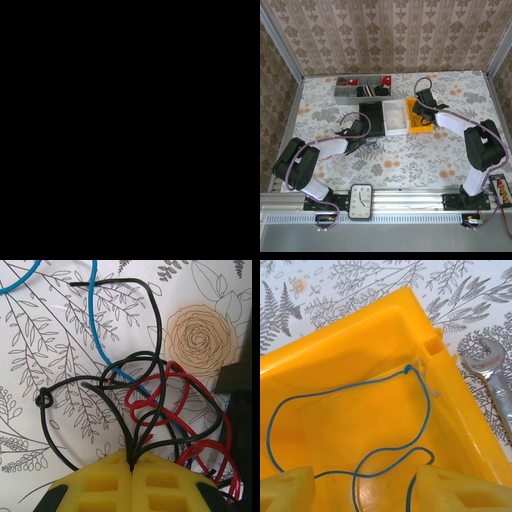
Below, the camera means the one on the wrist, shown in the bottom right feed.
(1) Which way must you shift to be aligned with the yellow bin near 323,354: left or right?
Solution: left
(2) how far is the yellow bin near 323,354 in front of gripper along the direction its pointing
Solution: 2.3 in
